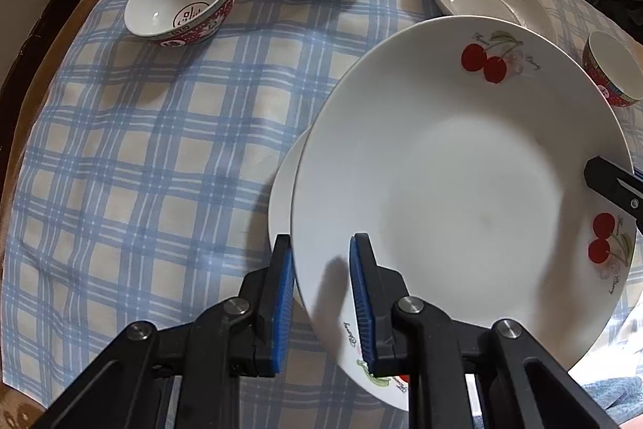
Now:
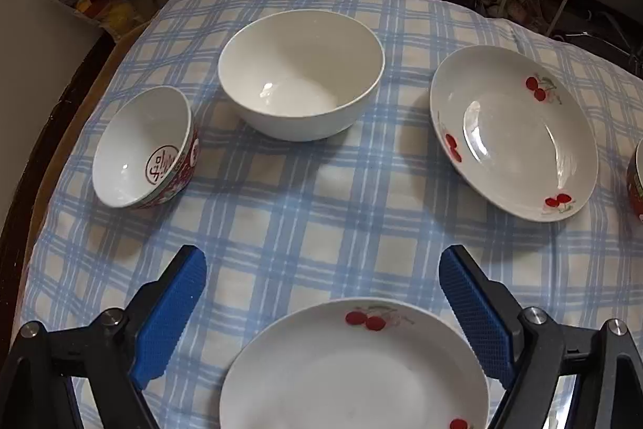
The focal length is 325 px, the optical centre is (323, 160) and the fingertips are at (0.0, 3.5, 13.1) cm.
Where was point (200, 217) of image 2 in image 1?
[235, 50]
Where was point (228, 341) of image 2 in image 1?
[268, 153]
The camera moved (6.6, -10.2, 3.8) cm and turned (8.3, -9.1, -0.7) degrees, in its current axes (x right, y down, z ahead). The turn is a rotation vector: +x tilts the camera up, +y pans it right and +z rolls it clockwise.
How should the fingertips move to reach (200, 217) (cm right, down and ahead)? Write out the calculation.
Same point in image 1: (235, 50)
Lens distortion: too large to triangulate
Depth ≈ 24.5 cm
Right of the camera ≈ -9.8 cm
Down from the camera ≈ 4.6 cm
Offset = (right, down, depth) − fingertips = (-9.8, 4.6, 24.5) − (0.0, 3.5, 13.1) = (-9.8, 1.1, 11.4) cm
Between the fingers? no
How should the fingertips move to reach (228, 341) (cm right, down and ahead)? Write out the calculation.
Same point in image 1: (268, 153)
Lens distortion: too large to triangulate
Depth ≈ 20.3 cm
Right of the camera ≈ -6.9 cm
Down from the camera ≈ 13.1 cm
Offset = (right, down, depth) − fingertips = (-6.9, 13.1, 20.3) − (0.0, 3.5, 13.1) = (-6.9, 9.6, 7.2) cm
Between the fingers? no
